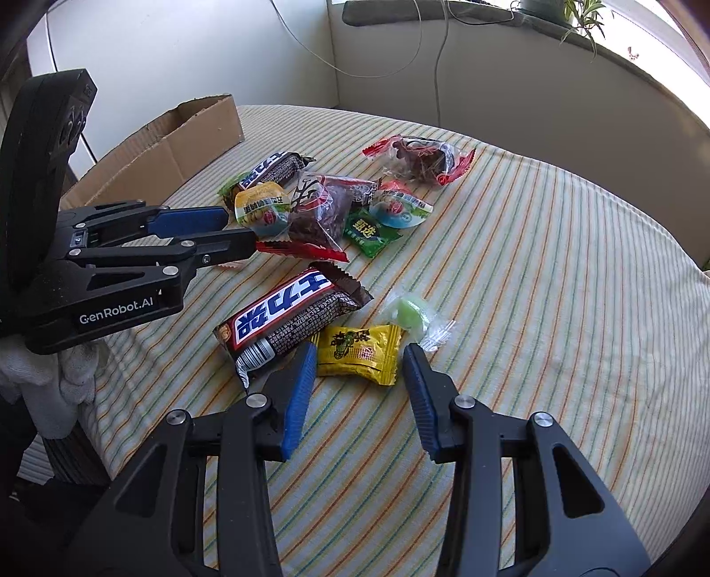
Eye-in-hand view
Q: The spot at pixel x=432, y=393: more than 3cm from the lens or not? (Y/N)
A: Y
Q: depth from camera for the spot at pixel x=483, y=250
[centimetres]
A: 15.5cm
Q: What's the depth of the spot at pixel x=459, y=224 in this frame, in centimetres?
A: 17.0cm
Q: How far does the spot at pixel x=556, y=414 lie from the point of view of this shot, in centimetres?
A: 9.2cm
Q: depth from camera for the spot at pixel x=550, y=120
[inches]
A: 15.0in
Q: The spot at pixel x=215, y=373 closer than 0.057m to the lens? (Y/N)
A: N
